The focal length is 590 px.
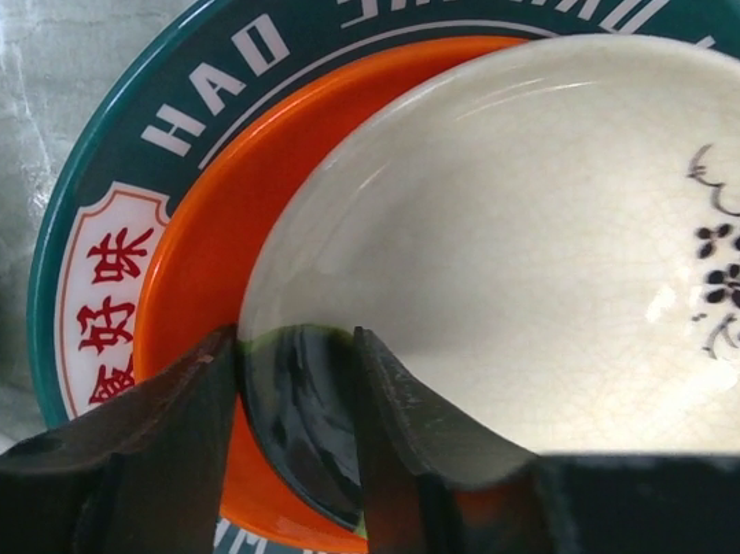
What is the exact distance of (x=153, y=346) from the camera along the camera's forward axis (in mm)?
137

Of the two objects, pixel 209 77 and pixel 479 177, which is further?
pixel 479 177

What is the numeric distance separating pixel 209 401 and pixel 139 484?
4.3 centimetres

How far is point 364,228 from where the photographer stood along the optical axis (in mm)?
136

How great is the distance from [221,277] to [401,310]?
0.150ft

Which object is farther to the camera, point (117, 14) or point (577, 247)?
point (577, 247)

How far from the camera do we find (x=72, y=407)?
13.4 centimetres

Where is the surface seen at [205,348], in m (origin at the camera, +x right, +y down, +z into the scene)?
(-0.034, 0.015, 0.121)

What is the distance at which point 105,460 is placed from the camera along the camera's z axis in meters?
0.064

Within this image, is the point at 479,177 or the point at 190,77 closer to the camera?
the point at 190,77

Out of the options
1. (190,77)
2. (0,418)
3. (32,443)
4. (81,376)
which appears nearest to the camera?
(32,443)

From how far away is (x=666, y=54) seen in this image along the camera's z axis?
121mm

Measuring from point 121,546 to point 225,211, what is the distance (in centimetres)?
7.9

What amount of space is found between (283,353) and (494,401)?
0.064m

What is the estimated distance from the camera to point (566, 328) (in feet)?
0.532

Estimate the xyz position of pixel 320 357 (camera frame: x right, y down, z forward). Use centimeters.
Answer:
(-1.3, 2.0, 14.7)

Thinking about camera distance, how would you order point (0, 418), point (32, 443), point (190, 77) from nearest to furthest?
point (32, 443) < point (190, 77) < point (0, 418)

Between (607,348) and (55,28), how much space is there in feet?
0.508

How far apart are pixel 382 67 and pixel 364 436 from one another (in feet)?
0.248

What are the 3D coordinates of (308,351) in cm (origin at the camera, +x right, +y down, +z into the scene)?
(-1.5, 1.8, 14.5)

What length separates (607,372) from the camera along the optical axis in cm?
16.7

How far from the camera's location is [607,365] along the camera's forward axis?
0.167 metres

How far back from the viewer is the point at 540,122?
0.129 meters
